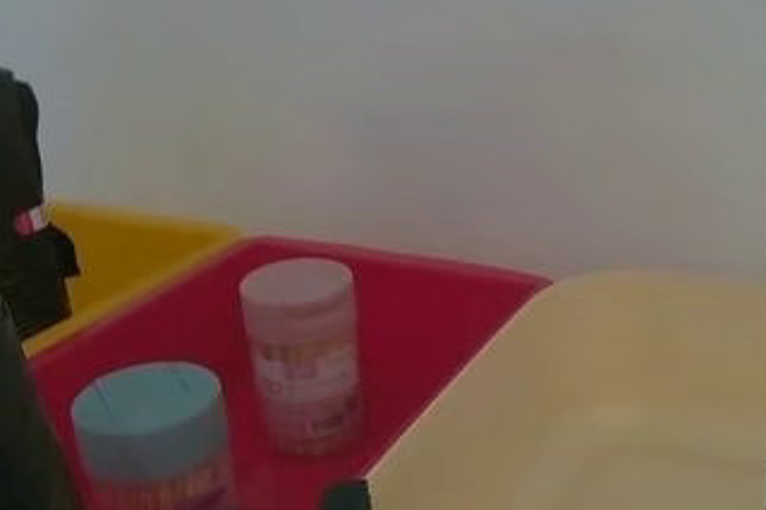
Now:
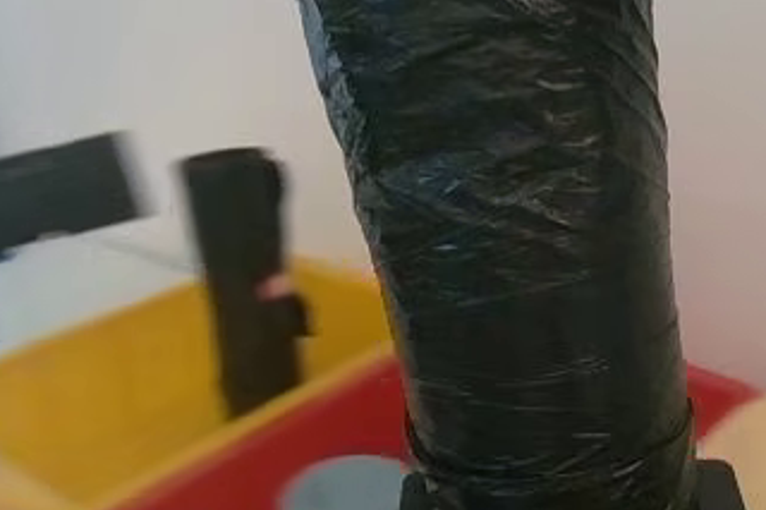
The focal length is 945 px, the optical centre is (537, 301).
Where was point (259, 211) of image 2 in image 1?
[13, 136]
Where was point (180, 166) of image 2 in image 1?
out of view
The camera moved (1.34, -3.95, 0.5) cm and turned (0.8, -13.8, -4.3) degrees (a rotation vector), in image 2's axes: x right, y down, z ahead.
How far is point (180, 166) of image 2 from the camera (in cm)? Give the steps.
Match in image 1: out of view, so can't triangulate
Depth ≈ 46.8 cm
